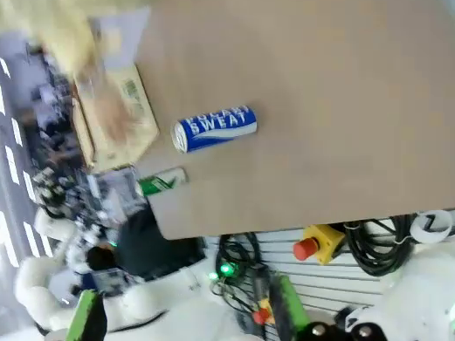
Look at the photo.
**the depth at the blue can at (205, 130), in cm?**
46.2 centimetres

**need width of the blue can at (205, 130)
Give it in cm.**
5.1 centimetres

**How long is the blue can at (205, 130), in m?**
0.139 metres

